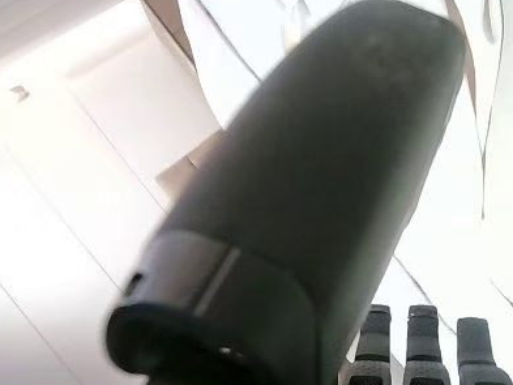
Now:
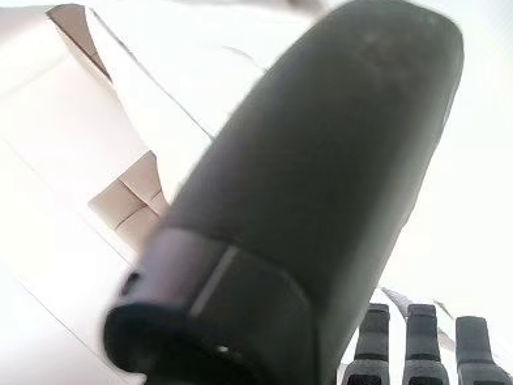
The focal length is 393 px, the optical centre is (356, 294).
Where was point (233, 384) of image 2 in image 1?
on the gripper
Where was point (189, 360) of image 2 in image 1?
on the gripper
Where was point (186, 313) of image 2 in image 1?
on the gripper
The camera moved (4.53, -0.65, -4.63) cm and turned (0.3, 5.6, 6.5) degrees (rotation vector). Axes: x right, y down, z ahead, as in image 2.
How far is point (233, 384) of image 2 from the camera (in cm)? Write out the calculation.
Same point in image 1: it moves with the camera, so can't triangulate
Estimated depth ~ 5.5 cm
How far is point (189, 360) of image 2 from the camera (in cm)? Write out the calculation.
Same point in image 1: it moves with the camera, so can't triangulate
Estimated depth ~ 5.4 cm
